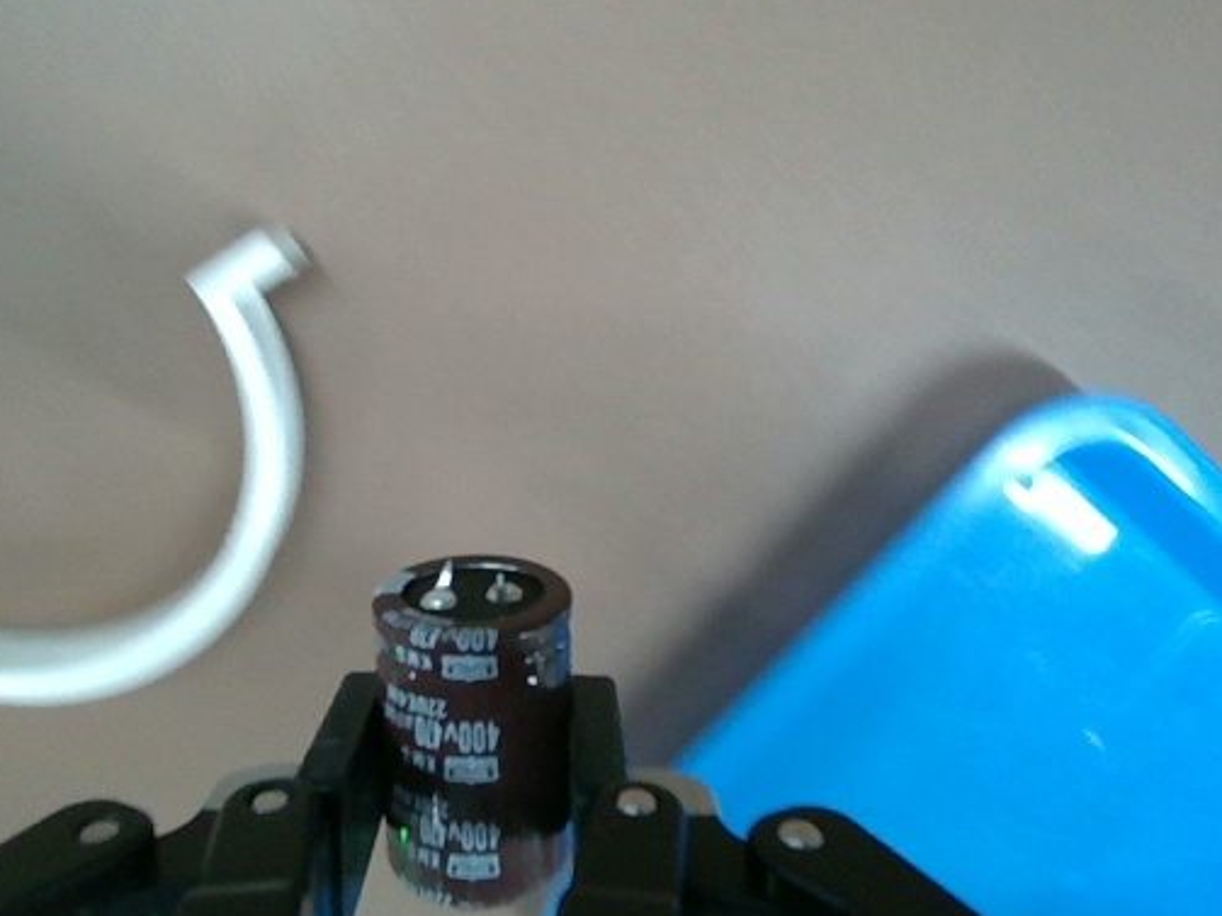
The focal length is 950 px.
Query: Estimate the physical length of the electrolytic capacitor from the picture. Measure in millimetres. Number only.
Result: 51
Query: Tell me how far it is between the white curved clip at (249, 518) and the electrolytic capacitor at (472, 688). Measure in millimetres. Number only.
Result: 160
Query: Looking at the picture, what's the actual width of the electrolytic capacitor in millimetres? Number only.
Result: 27
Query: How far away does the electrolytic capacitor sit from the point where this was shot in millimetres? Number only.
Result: 130
